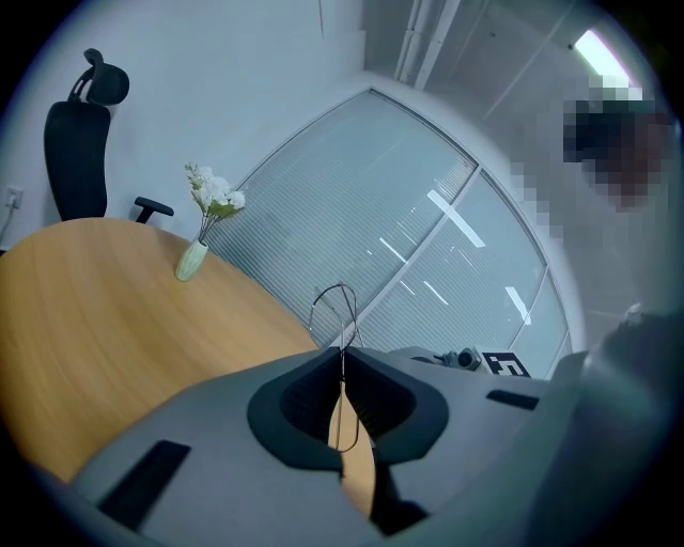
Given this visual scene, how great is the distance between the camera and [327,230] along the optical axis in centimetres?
87.5

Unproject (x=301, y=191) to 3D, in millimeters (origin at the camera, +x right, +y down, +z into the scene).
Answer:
(-231, -471, 883)

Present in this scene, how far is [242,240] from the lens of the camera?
87.9cm

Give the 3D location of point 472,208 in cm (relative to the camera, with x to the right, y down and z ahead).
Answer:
(89.1, -42.2, 87.0)

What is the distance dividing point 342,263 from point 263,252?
460 millimetres

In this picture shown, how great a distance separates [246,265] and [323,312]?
530 millimetres

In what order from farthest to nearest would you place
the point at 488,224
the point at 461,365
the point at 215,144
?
the point at 488,224, the point at 215,144, the point at 461,365

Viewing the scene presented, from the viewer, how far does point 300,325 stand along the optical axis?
804 mm

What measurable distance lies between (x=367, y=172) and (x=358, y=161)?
94mm

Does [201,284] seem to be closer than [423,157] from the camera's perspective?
Yes

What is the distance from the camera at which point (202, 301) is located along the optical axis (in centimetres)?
36.9

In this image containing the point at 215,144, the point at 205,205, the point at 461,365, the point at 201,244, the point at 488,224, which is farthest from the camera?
the point at 488,224

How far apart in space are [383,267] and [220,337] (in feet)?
2.544

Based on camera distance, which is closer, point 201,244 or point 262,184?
point 201,244

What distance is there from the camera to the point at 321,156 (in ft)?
2.915

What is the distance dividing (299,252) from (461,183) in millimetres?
1173

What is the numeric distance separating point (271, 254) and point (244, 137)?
84.1cm

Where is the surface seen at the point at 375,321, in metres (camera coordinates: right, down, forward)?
(0.187, 0.270, 0.838)

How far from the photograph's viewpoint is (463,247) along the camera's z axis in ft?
2.817

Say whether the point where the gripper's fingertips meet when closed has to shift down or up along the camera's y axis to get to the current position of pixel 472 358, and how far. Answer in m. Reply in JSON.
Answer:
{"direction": "down", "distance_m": 0.048}

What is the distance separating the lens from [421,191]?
2.882 feet

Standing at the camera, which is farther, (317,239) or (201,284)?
(317,239)

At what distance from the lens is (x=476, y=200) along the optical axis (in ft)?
2.866

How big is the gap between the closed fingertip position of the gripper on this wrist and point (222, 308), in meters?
0.491

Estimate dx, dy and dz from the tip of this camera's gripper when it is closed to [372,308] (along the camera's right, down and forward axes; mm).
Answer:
(159, 144, 725)

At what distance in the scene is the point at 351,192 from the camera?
881mm

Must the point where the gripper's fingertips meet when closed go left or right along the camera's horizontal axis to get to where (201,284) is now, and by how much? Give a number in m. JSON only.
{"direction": "left", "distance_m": 0.448}
